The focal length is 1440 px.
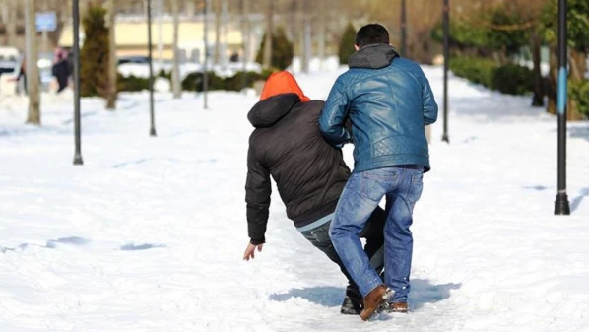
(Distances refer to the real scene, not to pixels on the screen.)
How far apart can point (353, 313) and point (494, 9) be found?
1538 inches

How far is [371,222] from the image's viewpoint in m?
8.86

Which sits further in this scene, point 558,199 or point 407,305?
point 558,199

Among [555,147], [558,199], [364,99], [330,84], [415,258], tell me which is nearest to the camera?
[364,99]

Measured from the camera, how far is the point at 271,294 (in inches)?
387

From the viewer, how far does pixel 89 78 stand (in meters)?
50.9

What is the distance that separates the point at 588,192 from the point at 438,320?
28.8ft

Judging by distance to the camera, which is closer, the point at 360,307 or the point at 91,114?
the point at 360,307

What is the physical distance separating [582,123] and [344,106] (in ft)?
85.1

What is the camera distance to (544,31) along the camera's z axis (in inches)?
1246

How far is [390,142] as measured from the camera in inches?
328

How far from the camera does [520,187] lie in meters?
17.8

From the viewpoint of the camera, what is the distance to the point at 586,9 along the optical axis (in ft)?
85.1

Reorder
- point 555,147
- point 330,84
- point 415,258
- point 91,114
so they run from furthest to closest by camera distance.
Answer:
point 330,84, point 91,114, point 555,147, point 415,258

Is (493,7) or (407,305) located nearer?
(407,305)

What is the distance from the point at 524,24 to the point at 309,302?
2973cm

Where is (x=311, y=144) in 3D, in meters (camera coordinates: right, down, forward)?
(0.10, -0.13, 8.54)

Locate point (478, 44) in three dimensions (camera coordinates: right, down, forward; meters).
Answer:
(8.61, -5.68, 67.54)

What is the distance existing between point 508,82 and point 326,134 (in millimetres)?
44717

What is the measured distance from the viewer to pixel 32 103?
34167mm

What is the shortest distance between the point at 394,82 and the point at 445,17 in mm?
20621

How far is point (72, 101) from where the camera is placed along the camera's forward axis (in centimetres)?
4890

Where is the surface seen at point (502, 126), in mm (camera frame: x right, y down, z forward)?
(4873, -922, 33697)
